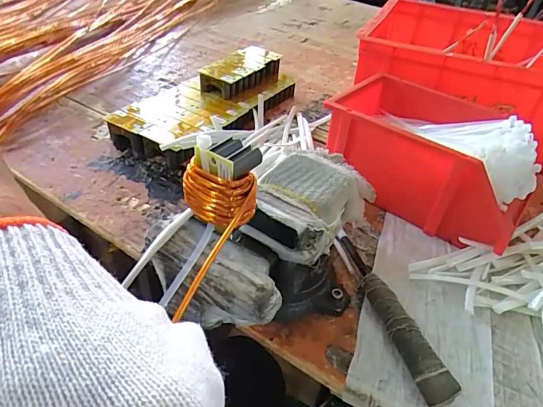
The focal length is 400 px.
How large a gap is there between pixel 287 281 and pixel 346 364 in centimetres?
8.9

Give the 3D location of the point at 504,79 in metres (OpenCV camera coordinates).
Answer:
(0.329, -0.176, 0.563)

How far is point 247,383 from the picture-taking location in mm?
512

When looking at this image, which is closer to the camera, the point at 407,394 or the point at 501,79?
the point at 407,394

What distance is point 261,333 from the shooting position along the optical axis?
0.369 m

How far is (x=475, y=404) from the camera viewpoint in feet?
1.078

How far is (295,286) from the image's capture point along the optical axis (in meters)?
0.369

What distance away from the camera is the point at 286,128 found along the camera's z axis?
2.076ft

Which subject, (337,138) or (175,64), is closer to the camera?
(337,138)

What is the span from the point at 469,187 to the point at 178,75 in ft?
1.917

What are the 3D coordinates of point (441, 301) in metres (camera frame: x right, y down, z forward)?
(0.176, 0.102, 0.411)

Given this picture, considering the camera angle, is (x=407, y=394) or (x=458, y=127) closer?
(x=407, y=394)

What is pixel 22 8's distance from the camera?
1067mm

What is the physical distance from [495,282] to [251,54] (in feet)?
1.839

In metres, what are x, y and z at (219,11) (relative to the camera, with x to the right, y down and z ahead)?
(-0.157, -0.578, 1.197)

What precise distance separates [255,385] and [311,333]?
18.3 centimetres

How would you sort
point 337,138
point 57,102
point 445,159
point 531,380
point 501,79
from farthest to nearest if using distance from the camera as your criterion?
point 57,102 → point 501,79 → point 337,138 → point 445,159 → point 531,380

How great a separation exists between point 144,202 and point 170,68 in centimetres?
41.6

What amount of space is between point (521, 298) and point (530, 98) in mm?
320

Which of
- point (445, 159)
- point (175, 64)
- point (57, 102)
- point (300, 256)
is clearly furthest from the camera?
point (175, 64)

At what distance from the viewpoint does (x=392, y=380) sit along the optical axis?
1.119ft

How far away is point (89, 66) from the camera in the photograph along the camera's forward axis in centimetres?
73.7

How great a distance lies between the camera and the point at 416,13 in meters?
0.874
